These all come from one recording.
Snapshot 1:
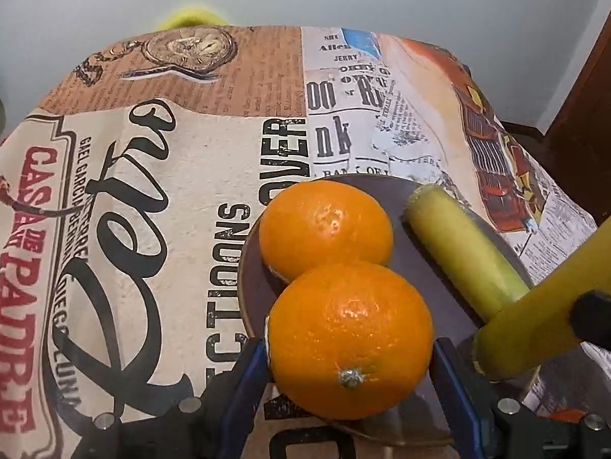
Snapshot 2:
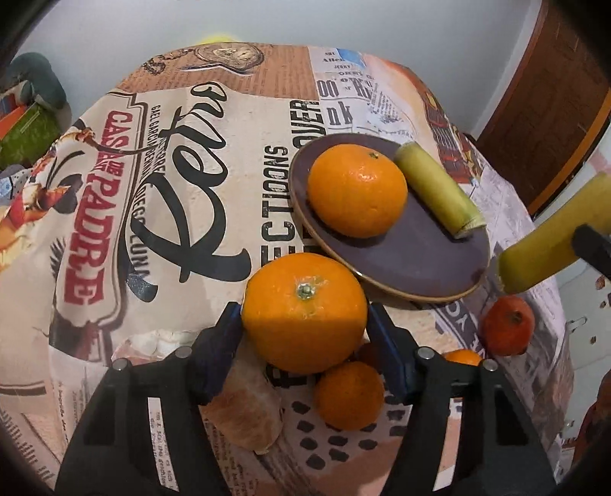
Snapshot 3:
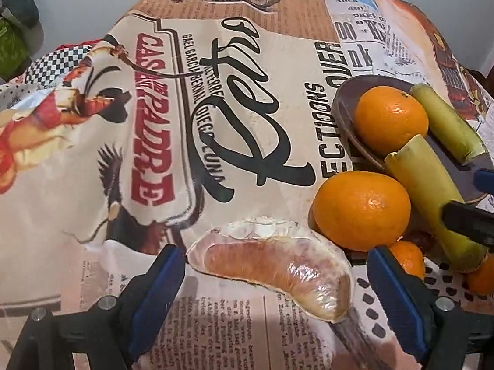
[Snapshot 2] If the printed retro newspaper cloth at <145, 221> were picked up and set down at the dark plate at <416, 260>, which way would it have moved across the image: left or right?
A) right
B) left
A
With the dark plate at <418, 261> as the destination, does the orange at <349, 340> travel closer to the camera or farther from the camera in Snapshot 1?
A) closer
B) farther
B
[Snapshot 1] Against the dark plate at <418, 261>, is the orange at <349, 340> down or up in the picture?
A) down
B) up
A
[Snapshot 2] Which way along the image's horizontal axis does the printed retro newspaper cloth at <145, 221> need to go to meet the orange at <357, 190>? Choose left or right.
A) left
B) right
B
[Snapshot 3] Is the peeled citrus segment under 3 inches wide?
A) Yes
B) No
A
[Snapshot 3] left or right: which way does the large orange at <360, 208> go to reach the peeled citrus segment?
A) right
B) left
B
